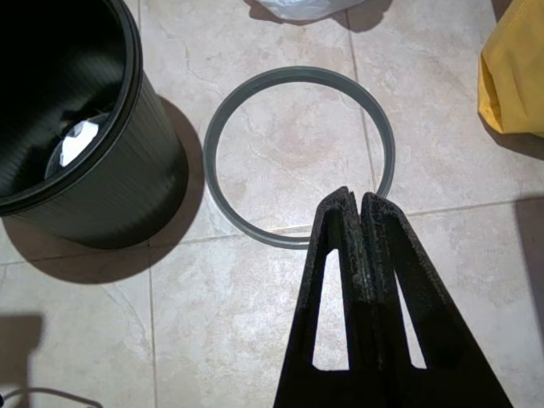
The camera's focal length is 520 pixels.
I need to know: is pixel (309, 176) over 0.31m from the camera?
[A] No
[B] Yes
B
Pixel (275, 340) is how far from the camera?
[A] 0.638m
[B] 0.310m
[C] 0.915m
[D] 0.444m
A
What's the 3D distance pixel (531, 154) to pixel (227, 231)?
[A] 0.232m
[B] 0.070m
[C] 0.127m
[D] 0.422m
D
